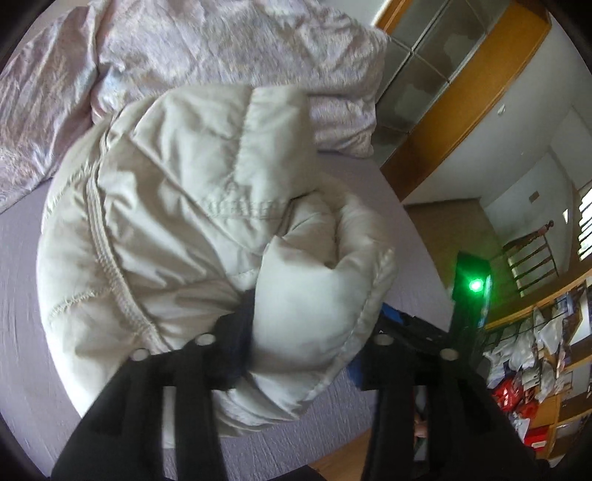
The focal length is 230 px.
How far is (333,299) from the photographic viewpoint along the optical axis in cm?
7.4

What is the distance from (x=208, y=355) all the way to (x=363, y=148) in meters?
0.508

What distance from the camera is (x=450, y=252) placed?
1.657m

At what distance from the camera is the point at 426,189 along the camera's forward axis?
141.8cm

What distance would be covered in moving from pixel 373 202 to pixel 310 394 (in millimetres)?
418

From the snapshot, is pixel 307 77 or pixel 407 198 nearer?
pixel 307 77

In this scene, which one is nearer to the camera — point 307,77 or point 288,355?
point 288,355

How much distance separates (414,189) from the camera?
1.332m

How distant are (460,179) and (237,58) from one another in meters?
1.965

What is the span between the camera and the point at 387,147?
52.84 inches

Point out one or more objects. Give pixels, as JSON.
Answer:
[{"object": "purple bed sheet", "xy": [22, 296]}, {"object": "cream puffy jacket", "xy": [178, 222]}]

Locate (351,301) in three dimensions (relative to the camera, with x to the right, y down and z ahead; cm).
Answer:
(1.9, 2.0, 7.4)

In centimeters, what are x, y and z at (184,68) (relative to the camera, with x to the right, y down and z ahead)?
(-16.4, -25.9, 23.4)

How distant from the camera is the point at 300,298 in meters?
0.078

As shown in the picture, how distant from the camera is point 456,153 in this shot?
1.070 meters

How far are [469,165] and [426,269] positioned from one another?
5.147 feet

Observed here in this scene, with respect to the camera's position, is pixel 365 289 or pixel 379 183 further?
pixel 379 183

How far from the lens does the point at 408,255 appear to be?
0.384 m
